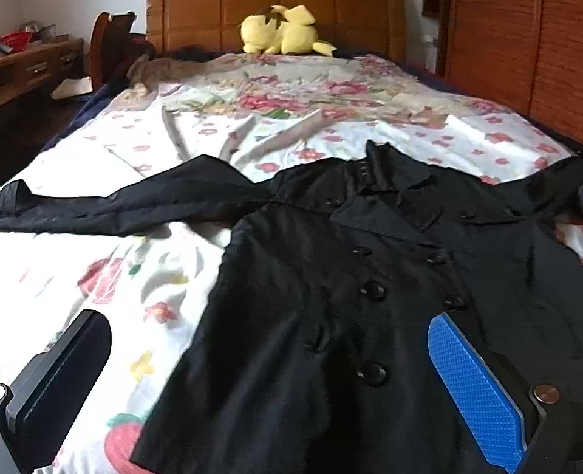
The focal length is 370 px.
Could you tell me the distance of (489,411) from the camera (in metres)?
0.07

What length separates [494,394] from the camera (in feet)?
0.24

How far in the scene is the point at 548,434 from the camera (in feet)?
0.18

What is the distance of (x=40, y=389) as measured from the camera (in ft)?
0.21

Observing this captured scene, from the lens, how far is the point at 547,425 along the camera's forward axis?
57 millimetres

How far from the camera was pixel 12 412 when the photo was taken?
5.7 cm
